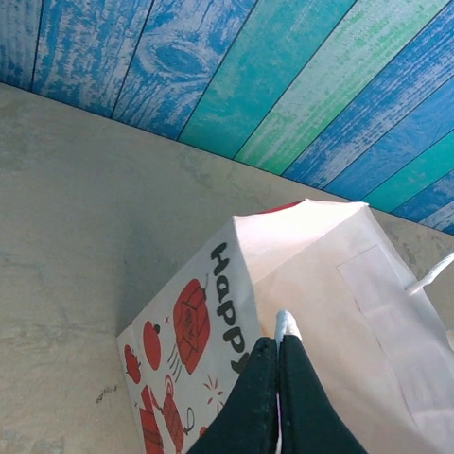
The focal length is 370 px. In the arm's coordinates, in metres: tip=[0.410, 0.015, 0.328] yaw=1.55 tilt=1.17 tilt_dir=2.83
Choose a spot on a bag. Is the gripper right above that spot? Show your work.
Bag: at (321, 260)
Going straight down, the gripper lands at: (77, 443)
Error right in the picture ≈ 0.111 m
Error up in the picture ≈ 0.115 m
Picture right, in the arm's axes = (cos(yaw), sin(yaw)) = (cos(1.55), sin(1.55)) = (0.021, 1.000)
Picture up, in the arm's axes = (-sin(yaw), cos(yaw)) = (-1.000, 0.021)
Move = error right * picture right + error up * picture up = 0.111 * (0.021, 1.000) + 0.115 * (-1.000, 0.021) = (-0.113, 0.113) m
Goal = tip + move = (0.410, 0.015) + (-0.113, 0.113) = (0.297, 0.128) m
Length of the move = sqrt((-0.113)^2 + 0.113^2) = 0.160 m
Lined up (within 0.02 m)? 0.160 >= 0.02, so no
